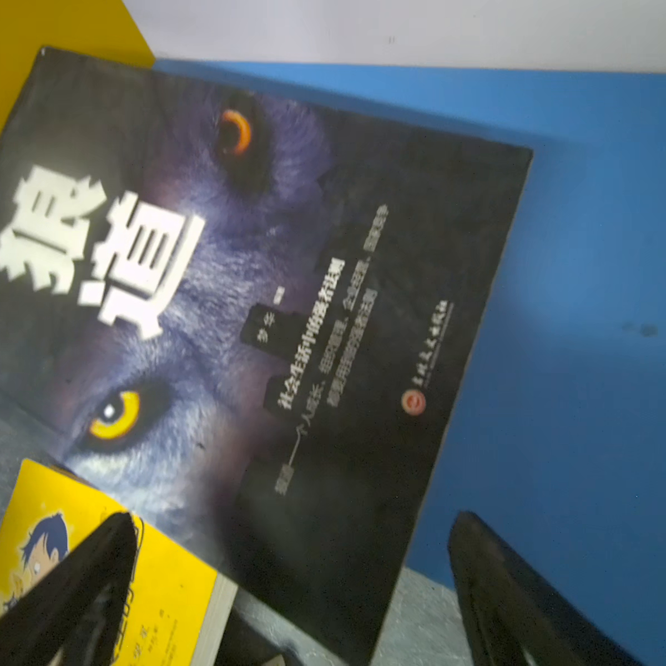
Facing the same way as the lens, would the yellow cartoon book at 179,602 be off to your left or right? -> left
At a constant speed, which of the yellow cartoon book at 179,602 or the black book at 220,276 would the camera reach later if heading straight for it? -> the yellow cartoon book
